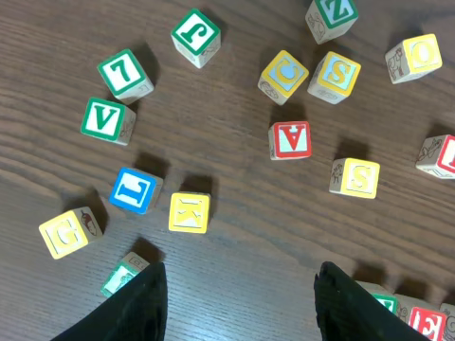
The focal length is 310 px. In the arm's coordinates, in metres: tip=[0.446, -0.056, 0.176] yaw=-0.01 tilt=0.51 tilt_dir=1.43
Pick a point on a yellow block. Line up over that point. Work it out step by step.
Yellow block: pixel (190, 206)
Where the gripper would land: (223, 218)
Error right in the picture ≈ -0.027 m
Error up in the picture ≈ 0.013 m
Picture right, in the arm's axes = (cos(yaw), sin(yaw)) = (cos(-0.01), sin(-0.01)) = (1.000, -0.010)
Picture up, in the arm's axes = (-sin(yaw), cos(yaw)) = (0.010, 1.000)
Move = error right * picture right + error up * picture up = -0.027 * (1.000, -0.010) + 0.013 * (0.010, 1.000) = (-0.027, 0.013) m
Goal = tip + move = (0.446, -0.056) + (-0.027, 0.013) = (0.419, -0.043) m
Distance to move = sqrt((-0.027)^2 + 0.013^2) = 0.030 m
Lined up before the move (within 0.02 m)? 0.030 >= 0.02, so no
